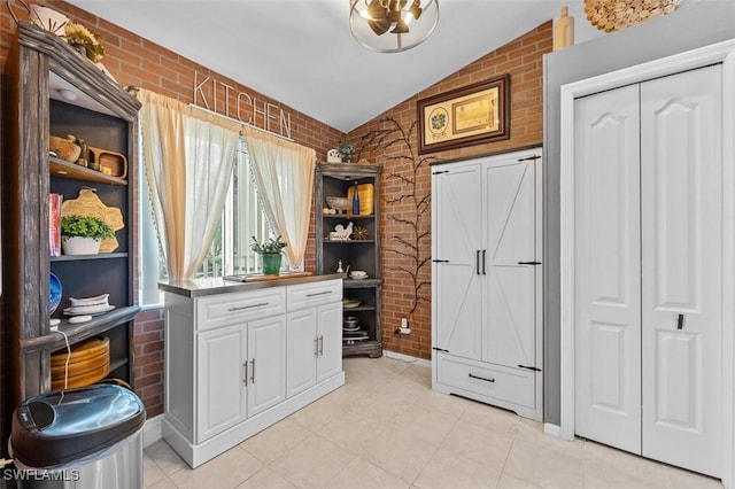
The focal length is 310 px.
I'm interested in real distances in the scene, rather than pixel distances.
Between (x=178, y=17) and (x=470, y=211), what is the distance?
2436 millimetres

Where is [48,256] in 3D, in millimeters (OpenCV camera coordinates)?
(-1345, 51, 1324)

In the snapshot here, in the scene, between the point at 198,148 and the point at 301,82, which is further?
the point at 301,82

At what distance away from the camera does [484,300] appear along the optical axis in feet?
8.23

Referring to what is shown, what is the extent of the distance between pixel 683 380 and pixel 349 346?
2.68 m

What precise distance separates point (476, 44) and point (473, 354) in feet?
8.95

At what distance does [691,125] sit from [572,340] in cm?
140

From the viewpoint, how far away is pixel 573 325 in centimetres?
205

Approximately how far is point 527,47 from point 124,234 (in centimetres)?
350

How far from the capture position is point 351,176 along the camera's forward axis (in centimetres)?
360

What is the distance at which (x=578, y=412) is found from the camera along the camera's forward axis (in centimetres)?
206

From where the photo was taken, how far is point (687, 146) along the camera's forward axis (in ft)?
5.78

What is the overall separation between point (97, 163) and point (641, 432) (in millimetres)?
3518

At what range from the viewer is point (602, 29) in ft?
6.81

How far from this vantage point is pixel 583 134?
204 centimetres

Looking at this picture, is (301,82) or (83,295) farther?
(301,82)

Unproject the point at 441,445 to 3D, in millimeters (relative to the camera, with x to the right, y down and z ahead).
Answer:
(474, 1290, 2008)

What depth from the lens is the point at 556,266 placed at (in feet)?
6.94

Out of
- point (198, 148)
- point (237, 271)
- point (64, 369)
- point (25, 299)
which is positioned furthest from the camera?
point (237, 271)

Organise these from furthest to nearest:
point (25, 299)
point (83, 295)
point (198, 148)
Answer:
point (198, 148) > point (83, 295) > point (25, 299)

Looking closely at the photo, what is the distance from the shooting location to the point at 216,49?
231 centimetres

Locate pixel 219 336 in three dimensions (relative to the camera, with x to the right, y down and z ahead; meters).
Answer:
(-0.92, 0.58, 1.96)

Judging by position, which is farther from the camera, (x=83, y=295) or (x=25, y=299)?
(x=83, y=295)
